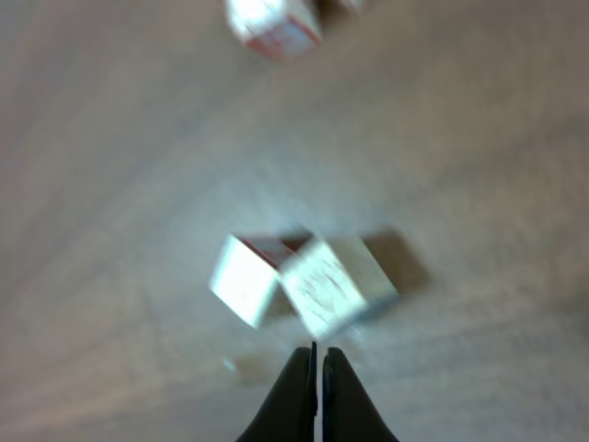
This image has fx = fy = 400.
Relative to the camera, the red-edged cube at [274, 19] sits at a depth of 18.0 centimetres.
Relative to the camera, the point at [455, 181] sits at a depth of 15.5 centimetres.
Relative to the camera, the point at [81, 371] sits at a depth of 33.4 centimetres.
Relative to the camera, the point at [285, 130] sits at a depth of 20.8 centimetres.
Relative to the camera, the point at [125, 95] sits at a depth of 30.1 centimetres.
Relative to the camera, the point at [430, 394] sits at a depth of 16.0 centimetres.
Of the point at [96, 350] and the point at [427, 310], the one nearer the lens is the point at [427, 310].
